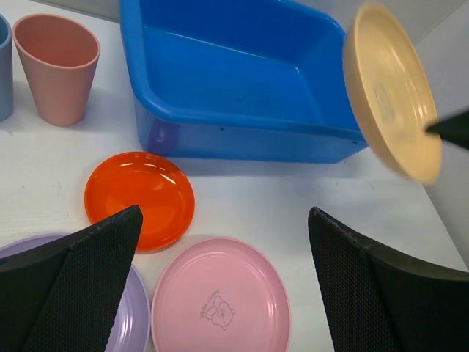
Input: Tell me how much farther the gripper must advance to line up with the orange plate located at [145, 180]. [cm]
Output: 18.7 centimeters
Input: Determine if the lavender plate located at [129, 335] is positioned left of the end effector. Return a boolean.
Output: true
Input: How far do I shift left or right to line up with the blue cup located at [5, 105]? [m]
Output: left: 0.290 meters
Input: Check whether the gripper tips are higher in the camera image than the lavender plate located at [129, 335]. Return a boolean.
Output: true
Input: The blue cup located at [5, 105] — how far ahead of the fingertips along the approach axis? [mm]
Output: 219 millimeters
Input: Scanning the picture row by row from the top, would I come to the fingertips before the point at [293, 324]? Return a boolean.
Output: true
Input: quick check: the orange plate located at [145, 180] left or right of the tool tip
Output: left
